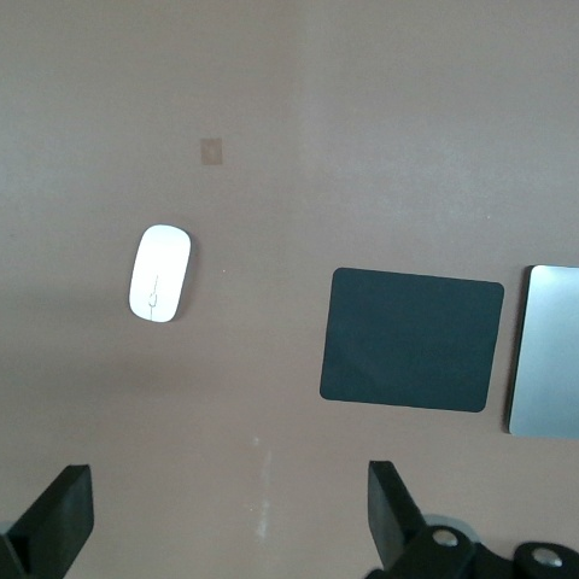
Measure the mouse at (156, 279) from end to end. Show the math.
Physical span ~ 11.1 cm
Opposite edges: (147, 320), (170, 226)
Apparent span = sqrt((170 - 147)**2 + (320 - 226)**2) = 97 px
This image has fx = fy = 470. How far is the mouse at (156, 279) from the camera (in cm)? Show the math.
Depth = focal length * physical span / apparent span = 470 * 11.1 / 97 = 53.8 cm
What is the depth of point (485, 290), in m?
0.557
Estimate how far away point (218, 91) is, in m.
0.523
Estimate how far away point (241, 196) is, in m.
0.540
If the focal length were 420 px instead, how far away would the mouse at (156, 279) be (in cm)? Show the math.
Depth = focal length * physical span / apparent span = 420 * 11.1 / 97 = 48.1 cm
